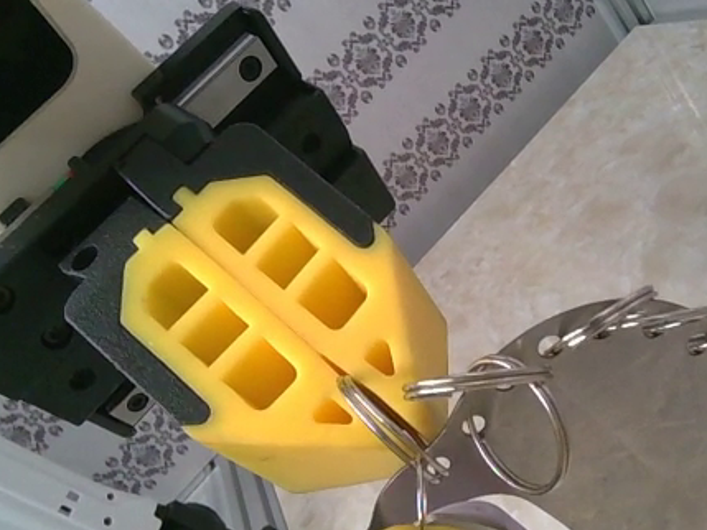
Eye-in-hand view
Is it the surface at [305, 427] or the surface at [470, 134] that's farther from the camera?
The surface at [470, 134] is further away.
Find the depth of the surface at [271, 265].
Close to 12.4 centimetres.
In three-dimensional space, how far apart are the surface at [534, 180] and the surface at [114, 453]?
That's roughly 60.1 centimetres.
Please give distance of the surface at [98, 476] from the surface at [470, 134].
About 63.1 centimetres apart.
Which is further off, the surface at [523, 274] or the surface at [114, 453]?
Farther: the surface at [114, 453]
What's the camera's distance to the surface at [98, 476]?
Looks like 80.6 centimetres.
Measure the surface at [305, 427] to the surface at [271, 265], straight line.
The distance is about 3.1 centimetres.
